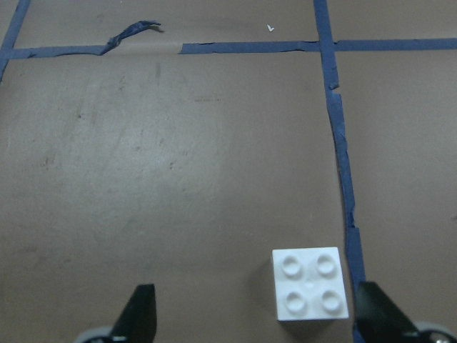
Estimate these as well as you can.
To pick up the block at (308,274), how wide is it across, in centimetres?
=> 3.1 cm
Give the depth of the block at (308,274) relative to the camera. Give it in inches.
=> 6.1 in
